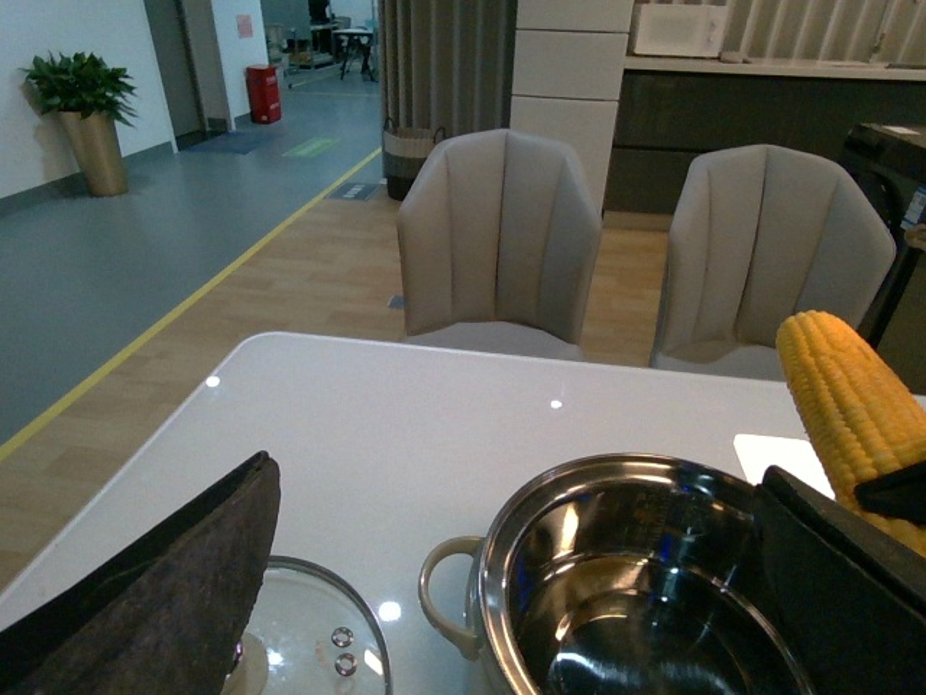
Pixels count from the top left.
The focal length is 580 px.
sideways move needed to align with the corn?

16.4cm to the right

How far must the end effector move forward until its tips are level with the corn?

~12.3cm

